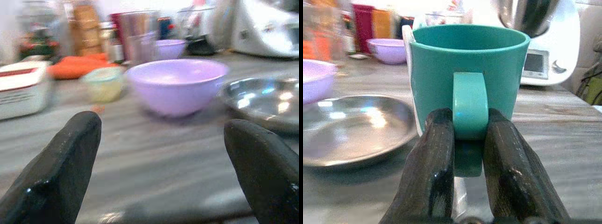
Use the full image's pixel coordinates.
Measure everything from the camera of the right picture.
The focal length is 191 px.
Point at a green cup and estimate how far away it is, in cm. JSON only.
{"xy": [464, 77], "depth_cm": 9.2}
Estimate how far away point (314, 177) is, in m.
0.186
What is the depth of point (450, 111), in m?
0.089
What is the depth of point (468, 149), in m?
0.086
